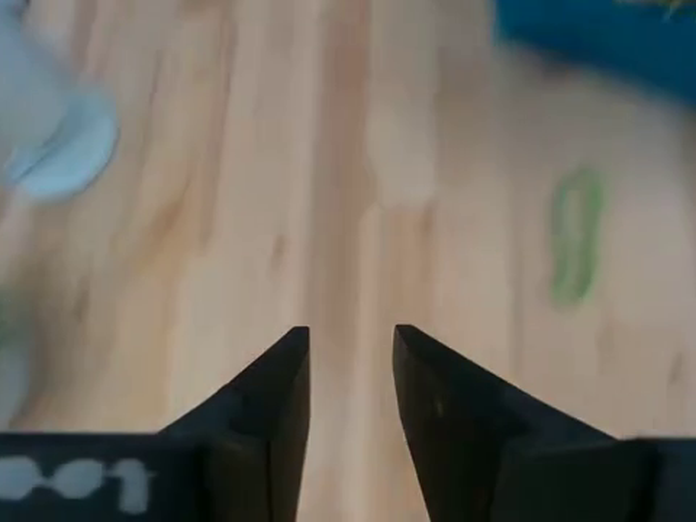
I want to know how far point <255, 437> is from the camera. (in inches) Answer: 2.3 inches.
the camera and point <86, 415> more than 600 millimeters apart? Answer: No.
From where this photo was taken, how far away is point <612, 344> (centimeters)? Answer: 25.4 centimeters.
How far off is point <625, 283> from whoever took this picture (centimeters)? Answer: 26.0 centimeters.
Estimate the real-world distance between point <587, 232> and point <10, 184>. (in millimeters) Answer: 439 millimeters.
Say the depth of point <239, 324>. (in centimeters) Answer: 30.4 centimeters.
